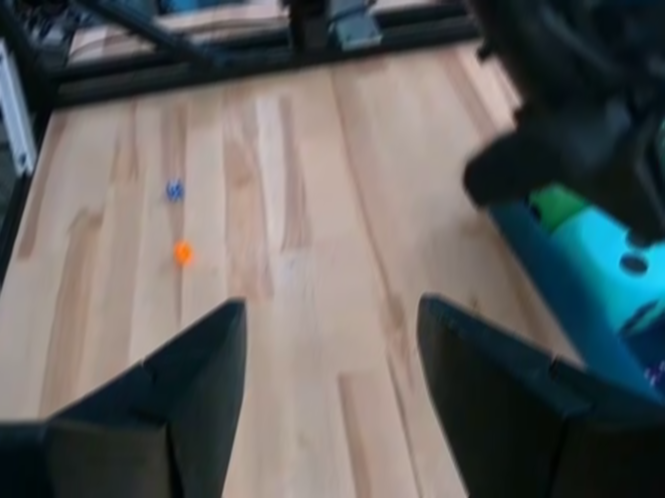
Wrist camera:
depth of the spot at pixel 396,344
Looks like 410 millimeters.
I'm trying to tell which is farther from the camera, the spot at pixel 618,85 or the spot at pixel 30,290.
Looks like the spot at pixel 30,290.
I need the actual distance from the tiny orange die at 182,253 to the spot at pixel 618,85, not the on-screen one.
Just about 376 millimeters.
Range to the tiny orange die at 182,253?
The depth is 470 millimeters.
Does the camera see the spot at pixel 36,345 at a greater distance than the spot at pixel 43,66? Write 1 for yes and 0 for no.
0
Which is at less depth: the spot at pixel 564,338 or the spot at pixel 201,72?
Pretty sure it's the spot at pixel 564,338.
